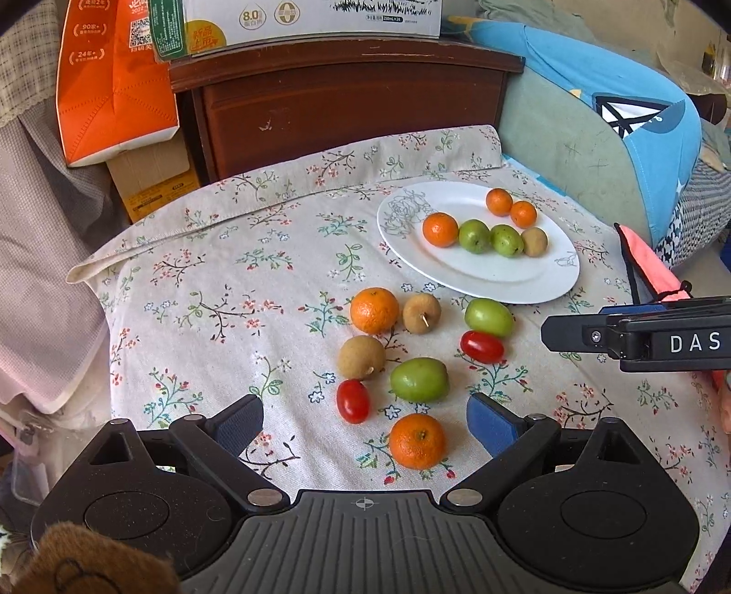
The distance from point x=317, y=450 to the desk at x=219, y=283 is 16 cm.
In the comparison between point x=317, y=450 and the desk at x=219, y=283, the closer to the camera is point x=317, y=450.
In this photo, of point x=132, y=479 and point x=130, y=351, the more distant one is point x=130, y=351.
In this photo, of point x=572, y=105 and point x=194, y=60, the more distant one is point x=572, y=105.
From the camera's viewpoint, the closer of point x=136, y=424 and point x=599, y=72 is point x=136, y=424.
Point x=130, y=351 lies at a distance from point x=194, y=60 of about 29 cm.
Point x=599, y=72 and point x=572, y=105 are 7 cm apart.
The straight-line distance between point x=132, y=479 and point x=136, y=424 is 17 cm.
